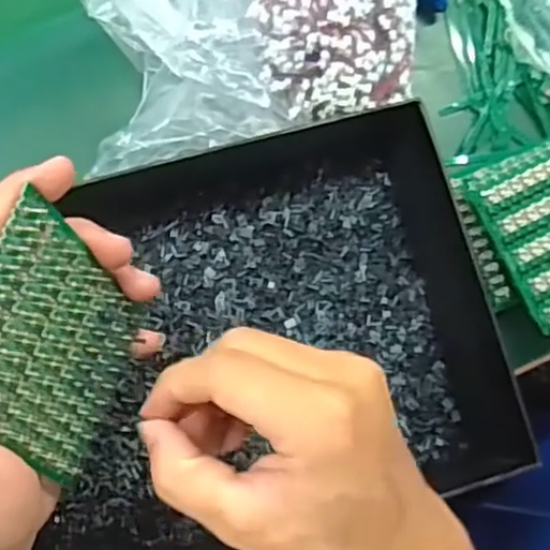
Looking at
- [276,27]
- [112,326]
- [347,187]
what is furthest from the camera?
[347,187]

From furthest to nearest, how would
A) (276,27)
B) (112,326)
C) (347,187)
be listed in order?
(347,187) > (276,27) > (112,326)

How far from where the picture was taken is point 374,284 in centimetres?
38.7

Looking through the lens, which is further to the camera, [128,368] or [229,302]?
[229,302]

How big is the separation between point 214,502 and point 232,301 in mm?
145

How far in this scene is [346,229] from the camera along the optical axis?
0.388 metres

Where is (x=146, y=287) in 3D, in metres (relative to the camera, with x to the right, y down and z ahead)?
(-0.053, 0.006, 0.284)

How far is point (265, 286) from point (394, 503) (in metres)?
0.160

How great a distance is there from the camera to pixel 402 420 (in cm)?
38.1

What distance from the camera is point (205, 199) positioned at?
37.2cm

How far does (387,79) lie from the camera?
39.7 centimetres

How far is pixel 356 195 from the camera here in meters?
0.394

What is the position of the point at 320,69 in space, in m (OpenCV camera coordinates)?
(0.020, -0.099, 0.366)

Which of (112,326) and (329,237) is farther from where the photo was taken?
(329,237)

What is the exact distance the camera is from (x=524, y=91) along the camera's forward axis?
0.466 meters

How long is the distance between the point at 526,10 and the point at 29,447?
0.387 metres

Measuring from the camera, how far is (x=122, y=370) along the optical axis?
28.5 centimetres

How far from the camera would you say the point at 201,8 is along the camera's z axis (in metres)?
0.349

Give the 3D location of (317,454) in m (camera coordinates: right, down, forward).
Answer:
(0.013, 0.057, 0.223)

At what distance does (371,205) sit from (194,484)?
20.4 cm

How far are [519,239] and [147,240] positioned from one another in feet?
0.665

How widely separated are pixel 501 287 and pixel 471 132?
99 mm
